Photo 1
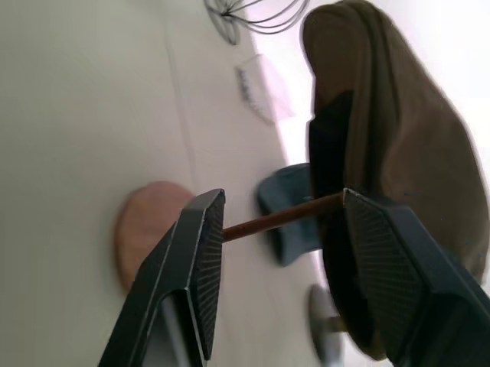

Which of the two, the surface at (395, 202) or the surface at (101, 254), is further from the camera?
surface at (101, 254)
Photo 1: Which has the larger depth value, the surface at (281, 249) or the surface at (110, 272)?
surface at (281, 249)
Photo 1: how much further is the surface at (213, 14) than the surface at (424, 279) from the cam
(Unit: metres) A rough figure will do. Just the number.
0.53
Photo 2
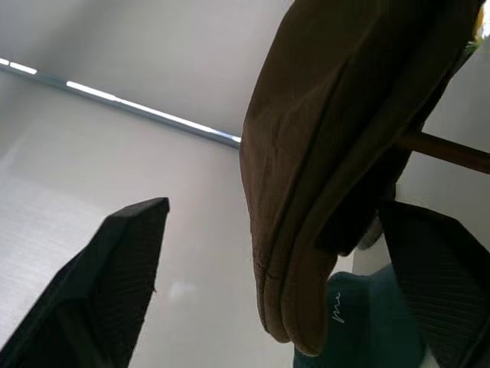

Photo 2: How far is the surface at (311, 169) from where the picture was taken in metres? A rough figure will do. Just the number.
0.07
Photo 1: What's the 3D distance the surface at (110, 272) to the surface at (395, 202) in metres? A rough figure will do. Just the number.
0.21
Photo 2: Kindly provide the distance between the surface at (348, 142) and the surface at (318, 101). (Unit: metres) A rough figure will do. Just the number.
0.01
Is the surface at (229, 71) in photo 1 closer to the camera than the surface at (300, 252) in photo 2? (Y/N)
N.
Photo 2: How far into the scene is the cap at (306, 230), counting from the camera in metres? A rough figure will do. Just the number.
0.08
